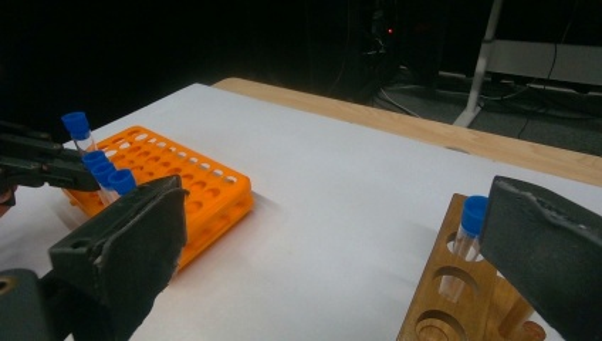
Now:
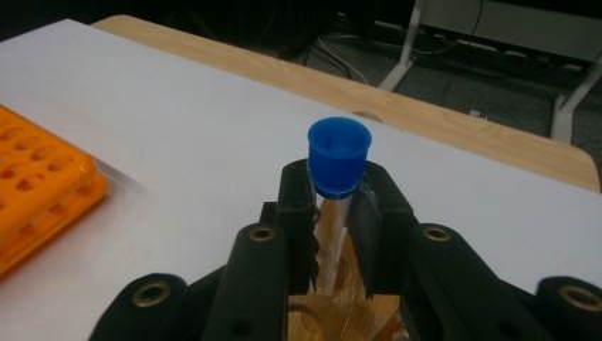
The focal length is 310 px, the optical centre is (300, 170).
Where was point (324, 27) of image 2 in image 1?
[387, 80]
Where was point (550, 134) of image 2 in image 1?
out of view
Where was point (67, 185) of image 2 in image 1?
[235, 196]
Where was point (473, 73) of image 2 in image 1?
[550, 116]
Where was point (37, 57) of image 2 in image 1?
[180, 111]
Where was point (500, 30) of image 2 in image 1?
[578, 71]
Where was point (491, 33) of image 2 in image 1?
[568, 75]
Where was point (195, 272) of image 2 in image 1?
[330, 268]
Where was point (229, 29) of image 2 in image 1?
[301, 85]
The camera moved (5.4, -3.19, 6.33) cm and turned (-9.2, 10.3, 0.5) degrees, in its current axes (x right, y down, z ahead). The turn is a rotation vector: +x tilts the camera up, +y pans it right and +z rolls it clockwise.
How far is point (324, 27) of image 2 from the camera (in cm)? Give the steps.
In image 1: (387, 80)
Lens distortion: small
Corrected for the turn = (387, 80) rotated by (9.2, -10.3, -0.5) degrees = (332, 26)
Parallax in x = 332 − 324 = 8 px, too small to triangulate
Estimated depth ≈ 191.7 cm
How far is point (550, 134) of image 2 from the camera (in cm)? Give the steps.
In image 1: out of view, so can't triangulate
Estimated depth ≈ 129.8 cm
